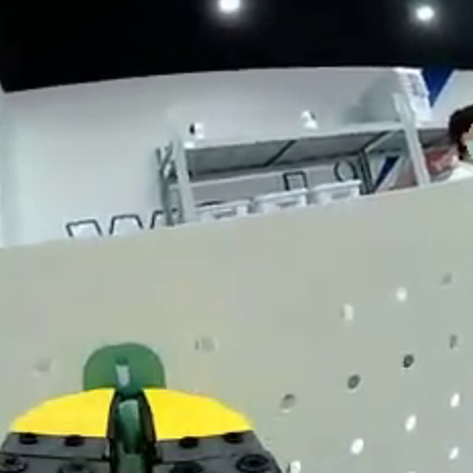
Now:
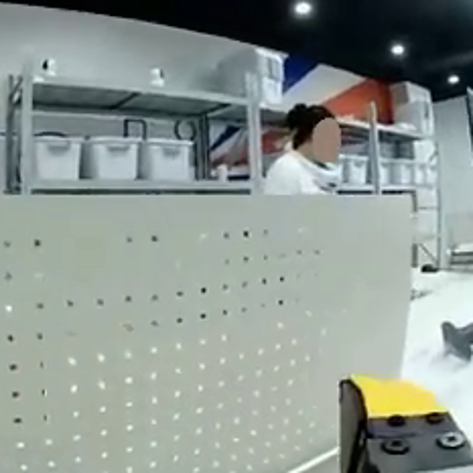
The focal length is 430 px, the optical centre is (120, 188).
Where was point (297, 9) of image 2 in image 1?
[418, 12]
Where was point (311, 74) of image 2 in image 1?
[449, 83]
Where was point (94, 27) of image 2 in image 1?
[229, 84]
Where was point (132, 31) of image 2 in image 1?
[268, 80]
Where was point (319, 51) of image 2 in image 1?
[450, 55]
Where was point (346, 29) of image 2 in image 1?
[467, 20]
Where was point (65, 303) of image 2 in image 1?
[448, 402]
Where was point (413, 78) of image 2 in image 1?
out of view
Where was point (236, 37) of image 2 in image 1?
[370, 63]
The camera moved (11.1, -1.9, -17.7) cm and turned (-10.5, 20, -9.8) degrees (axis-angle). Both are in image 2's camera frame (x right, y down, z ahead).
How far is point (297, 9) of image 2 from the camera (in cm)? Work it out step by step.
In image 1: (418, 12)
Lens distortion: too large to triangulate
Depth ≈ 327.1 cm
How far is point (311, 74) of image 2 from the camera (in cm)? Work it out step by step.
In image 1: (449, 83)
Lens distortion: too large to triangulate
Depth ≈ 393.6 cm
